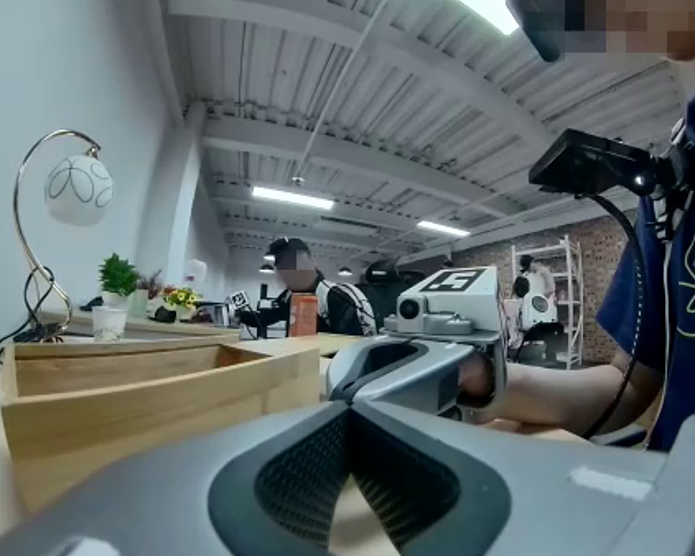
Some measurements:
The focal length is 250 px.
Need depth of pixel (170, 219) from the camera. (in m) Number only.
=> 2.13
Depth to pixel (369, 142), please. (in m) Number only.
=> 3.31
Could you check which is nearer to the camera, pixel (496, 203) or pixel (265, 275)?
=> pixel (496, 203)
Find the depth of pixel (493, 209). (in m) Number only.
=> 4.19
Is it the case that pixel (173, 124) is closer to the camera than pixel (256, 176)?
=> yes
